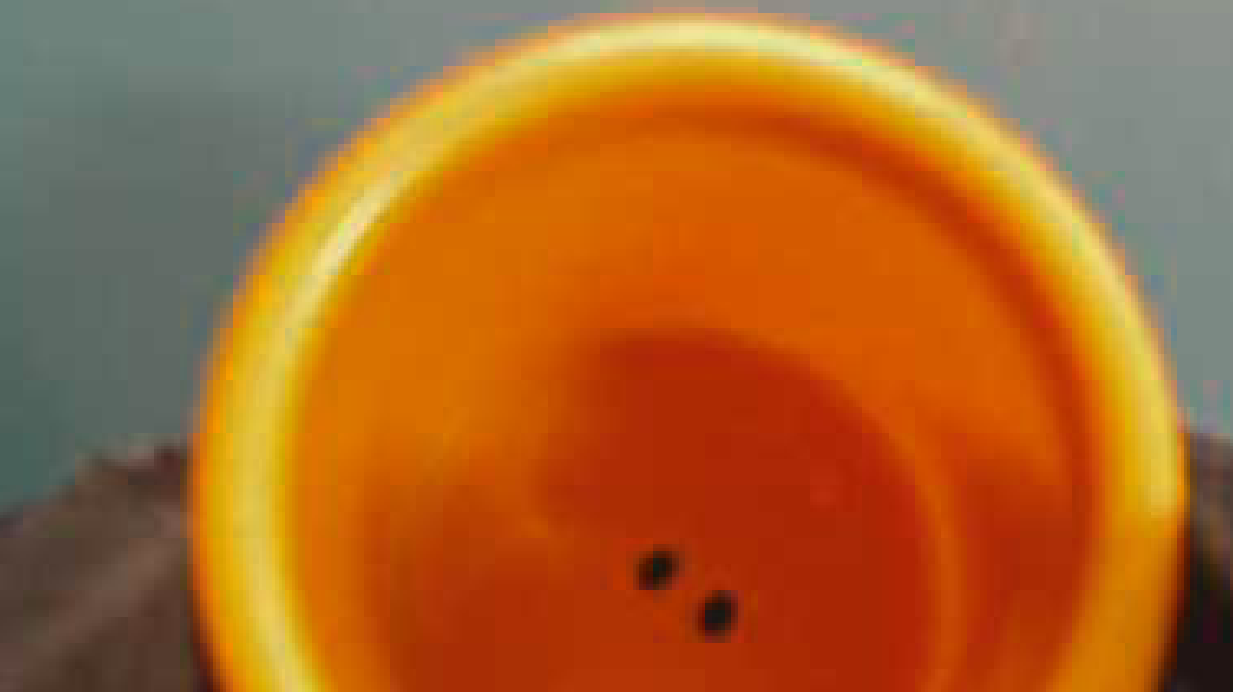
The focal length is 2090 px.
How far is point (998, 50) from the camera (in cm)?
20.2
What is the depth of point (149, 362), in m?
0.189
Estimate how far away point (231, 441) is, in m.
0.119
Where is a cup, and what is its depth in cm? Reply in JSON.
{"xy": [690, 516], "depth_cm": 16.2}
